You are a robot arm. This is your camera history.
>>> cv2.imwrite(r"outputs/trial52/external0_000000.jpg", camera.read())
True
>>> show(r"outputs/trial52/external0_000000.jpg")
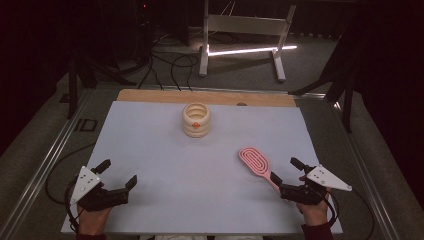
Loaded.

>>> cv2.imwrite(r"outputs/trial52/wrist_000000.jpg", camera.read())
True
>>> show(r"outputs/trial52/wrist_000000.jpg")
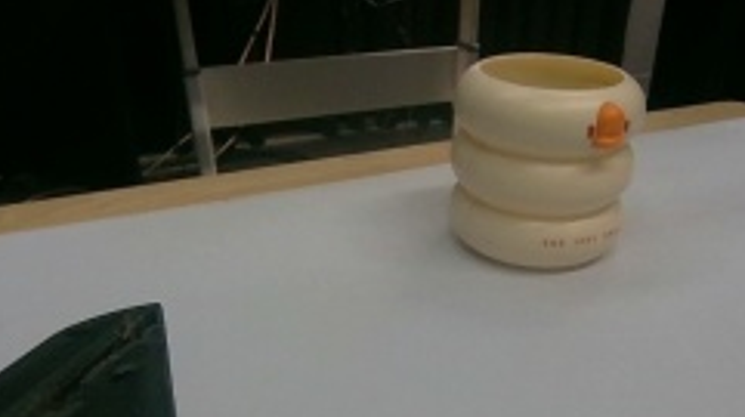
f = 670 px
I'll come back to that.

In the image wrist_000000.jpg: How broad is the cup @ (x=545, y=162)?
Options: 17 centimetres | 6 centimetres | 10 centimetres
10 centimetres
